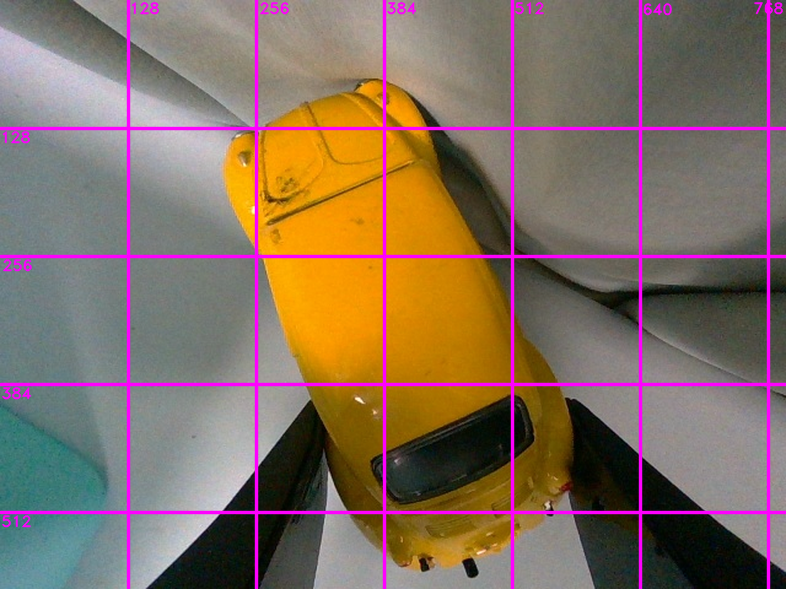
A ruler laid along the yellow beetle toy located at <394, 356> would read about eight centimetres.
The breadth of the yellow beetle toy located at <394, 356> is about three centimetres.
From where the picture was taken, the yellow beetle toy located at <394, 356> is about seven centimetres away.
